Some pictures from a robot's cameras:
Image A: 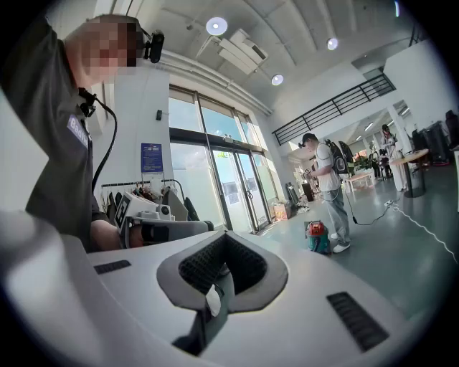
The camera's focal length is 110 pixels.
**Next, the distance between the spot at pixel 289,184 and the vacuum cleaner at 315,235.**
~3.30 meters

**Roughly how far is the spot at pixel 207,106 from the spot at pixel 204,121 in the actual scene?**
~0.78 meters

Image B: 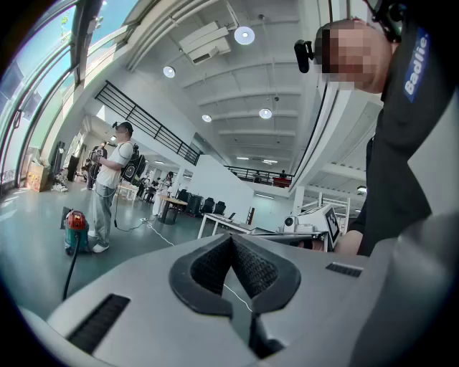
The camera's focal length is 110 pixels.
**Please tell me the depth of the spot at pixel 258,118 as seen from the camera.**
~5.58 meters

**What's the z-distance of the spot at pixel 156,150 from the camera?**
~4.38 meters

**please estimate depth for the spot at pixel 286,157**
~8.29 meters

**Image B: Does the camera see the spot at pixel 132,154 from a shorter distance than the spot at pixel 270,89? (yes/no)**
yes

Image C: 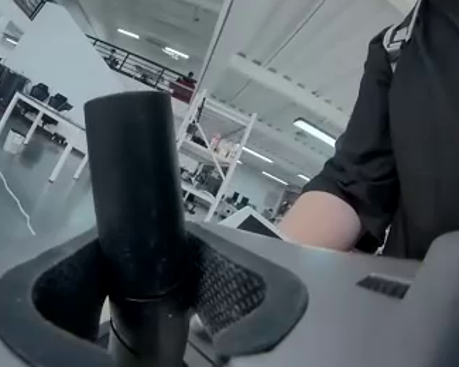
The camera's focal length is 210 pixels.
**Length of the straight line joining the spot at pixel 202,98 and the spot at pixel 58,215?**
~1.76 meters

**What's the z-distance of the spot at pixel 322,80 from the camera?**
~2.60 meters

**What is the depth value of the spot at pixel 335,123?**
~3.19 meters

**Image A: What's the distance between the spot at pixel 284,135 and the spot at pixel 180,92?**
~4.49 meters

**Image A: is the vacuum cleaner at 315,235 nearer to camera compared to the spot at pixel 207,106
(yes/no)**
yes

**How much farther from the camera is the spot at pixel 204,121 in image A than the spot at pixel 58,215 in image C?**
1.23 meters

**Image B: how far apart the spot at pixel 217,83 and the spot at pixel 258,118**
~2.90 meters

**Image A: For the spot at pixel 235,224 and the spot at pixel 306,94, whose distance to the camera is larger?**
the spot at pixel 306,94

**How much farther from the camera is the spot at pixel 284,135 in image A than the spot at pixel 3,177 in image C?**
3.26 meters

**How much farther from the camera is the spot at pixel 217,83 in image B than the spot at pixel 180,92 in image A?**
1.59 meters

